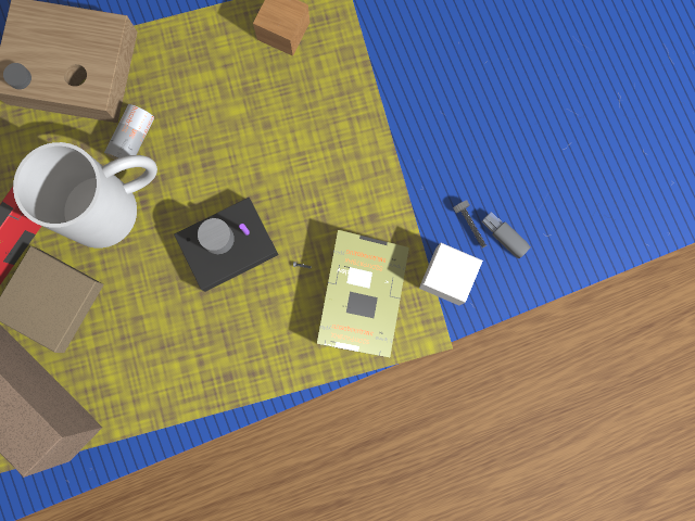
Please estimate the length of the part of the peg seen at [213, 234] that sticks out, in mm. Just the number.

25

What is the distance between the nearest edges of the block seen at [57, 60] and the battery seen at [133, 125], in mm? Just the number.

7

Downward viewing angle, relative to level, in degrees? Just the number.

82

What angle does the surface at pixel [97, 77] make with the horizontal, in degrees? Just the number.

0

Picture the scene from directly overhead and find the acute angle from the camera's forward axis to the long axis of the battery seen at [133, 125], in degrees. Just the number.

24

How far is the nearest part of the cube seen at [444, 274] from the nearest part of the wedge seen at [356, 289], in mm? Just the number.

15

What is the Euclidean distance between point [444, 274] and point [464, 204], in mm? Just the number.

74

